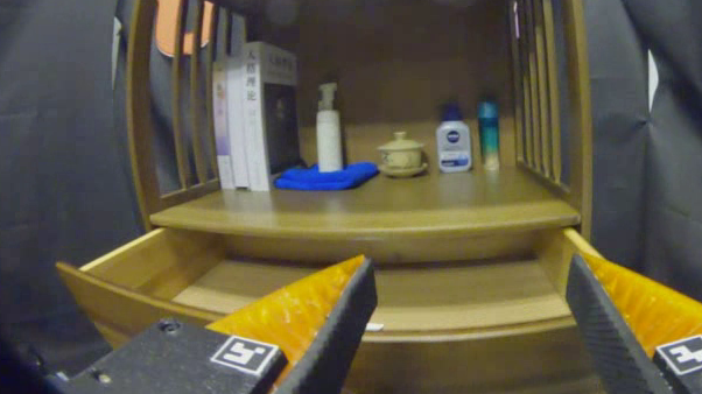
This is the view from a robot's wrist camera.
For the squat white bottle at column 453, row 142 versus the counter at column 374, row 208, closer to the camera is the counter.
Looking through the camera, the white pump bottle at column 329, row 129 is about 69.7cm away.
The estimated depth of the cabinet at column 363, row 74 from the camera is 69.7cm.
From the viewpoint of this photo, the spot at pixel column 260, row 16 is 69.1cm away.
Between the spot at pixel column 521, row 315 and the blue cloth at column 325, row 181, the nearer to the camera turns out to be the spot at pixel column 521, row 315.
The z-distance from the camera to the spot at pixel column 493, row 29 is 61.5cm.
